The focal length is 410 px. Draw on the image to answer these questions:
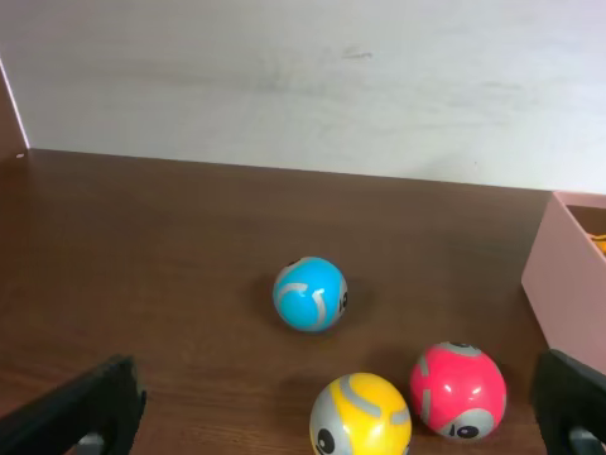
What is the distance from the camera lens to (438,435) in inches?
10.23

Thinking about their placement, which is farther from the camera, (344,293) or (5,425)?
(344,293)

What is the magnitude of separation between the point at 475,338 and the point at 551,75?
39.4 centimetres

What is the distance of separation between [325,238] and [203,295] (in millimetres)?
153

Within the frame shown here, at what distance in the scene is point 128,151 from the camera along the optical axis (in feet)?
2.272

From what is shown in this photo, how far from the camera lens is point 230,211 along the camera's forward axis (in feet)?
1.738

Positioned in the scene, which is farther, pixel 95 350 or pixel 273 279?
pixel 273 279

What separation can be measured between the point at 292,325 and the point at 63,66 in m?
0.568

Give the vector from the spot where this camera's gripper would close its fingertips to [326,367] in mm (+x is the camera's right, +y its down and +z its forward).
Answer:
(10, 73, 218)

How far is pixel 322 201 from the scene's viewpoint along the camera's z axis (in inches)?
21.84

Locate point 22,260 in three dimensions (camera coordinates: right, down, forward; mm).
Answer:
(-284, 34, 440)

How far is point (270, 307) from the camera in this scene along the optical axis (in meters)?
0.373

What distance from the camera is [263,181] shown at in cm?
61.2

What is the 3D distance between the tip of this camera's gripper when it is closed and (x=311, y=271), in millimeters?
229

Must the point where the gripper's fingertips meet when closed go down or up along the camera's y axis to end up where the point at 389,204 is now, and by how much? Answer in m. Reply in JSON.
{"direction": "up", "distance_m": 0.066}

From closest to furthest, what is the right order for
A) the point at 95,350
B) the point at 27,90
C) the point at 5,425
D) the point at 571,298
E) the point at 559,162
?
the point at 5,425, the point at 571,298, the point at 95,350, the point at 559,162, the point at 27,90

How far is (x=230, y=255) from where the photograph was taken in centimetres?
44.5

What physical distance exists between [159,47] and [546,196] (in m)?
0.599

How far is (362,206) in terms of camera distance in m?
0.544

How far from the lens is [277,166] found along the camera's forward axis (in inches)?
25.83

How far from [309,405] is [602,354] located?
7.69 inches

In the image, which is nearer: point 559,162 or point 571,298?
point 571,298

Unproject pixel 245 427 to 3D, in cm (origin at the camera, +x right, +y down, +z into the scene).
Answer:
(-3.7, 13.1, 27.2)

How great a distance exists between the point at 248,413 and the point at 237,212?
288 mm

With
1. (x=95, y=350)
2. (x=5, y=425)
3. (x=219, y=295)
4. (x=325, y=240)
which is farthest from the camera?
(x=325, y=240)

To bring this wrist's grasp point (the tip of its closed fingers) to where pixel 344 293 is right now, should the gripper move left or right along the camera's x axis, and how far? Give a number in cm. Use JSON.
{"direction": "right", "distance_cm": 2.6}

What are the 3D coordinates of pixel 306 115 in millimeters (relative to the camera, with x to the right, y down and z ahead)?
(6, -165, 607)
